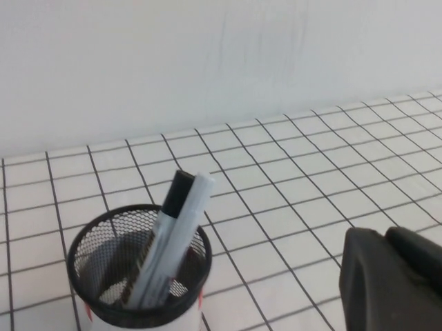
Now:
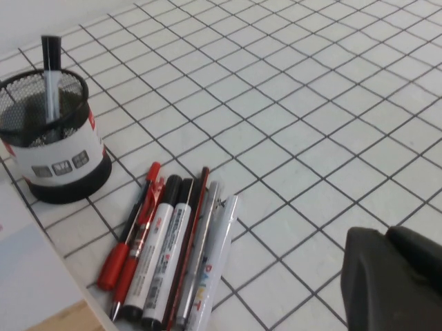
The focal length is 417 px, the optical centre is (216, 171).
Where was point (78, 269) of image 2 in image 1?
out of view
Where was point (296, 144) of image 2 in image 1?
out of view
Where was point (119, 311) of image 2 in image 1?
out of view
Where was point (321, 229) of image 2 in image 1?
out of view
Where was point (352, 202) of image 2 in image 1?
out of view
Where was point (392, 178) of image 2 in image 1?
out of view
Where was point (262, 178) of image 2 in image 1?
out of view
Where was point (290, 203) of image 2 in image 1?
out of view
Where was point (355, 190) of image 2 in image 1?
out of view
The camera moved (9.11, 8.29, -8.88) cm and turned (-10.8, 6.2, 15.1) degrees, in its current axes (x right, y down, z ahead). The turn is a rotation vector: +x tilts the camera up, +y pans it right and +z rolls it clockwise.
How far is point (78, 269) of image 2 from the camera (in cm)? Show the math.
Match in image 1: out of view, so can't triangulate
Depth by eye ≈ 35.9 cm
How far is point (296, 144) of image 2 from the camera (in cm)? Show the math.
Match in image 1: out of view, so can't triangulate
Depth by eye ≈ 44.6 cm
